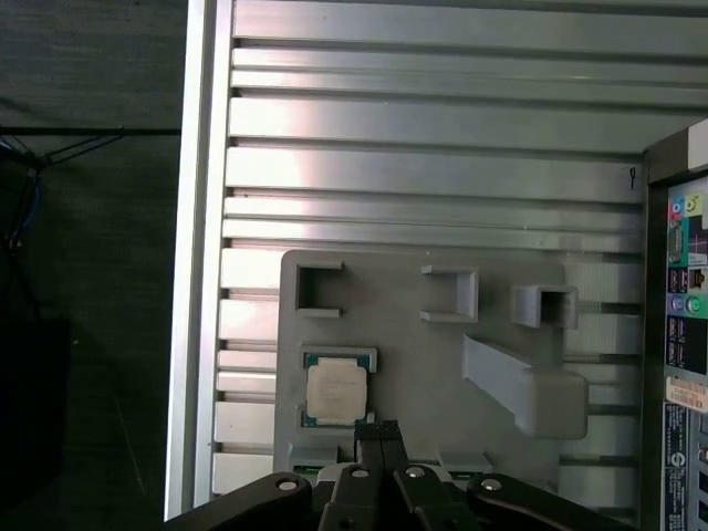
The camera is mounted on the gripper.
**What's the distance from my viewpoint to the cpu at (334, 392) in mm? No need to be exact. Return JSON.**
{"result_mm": 318}

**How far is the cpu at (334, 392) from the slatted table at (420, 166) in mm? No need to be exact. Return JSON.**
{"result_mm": 184}

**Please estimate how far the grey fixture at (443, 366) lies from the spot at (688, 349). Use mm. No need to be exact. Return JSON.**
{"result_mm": 169}

